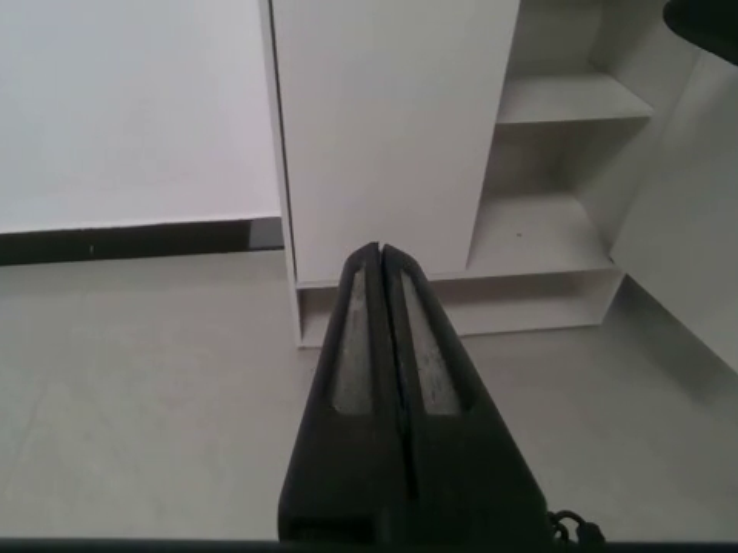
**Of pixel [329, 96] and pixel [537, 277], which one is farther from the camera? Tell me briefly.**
Looks like pixel [537, 277].

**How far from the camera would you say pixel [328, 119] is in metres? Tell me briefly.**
Depth: 0.582 meters.

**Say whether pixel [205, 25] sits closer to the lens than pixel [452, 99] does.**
nope

